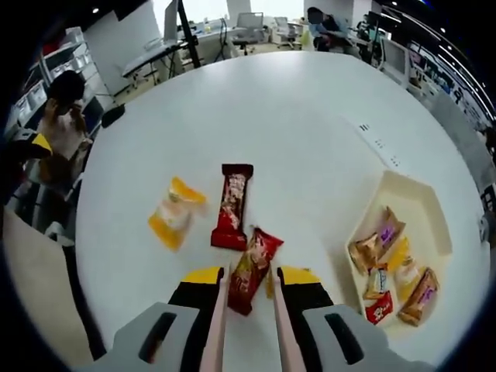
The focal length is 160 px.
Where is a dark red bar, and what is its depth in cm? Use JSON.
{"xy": [230, 204], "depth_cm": 16.9}
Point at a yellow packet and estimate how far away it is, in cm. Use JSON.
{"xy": [172, 218], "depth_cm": 16.0}
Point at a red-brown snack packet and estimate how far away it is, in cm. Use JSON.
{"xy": [253, 266], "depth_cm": 14.0}
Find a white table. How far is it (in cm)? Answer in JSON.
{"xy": [294, 132], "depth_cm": 22.9}
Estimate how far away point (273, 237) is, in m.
0.153
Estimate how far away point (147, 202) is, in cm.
19.2
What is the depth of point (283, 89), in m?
0.295
